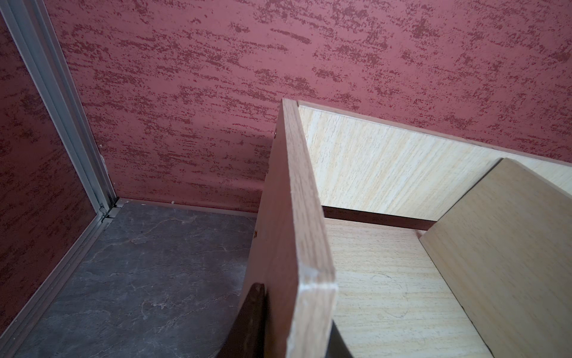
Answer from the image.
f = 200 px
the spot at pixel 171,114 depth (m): 0.386
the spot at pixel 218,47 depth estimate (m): 0.323
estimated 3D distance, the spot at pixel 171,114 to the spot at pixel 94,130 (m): 0.159
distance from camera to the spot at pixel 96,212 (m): 0.468
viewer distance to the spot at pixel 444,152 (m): 0.165
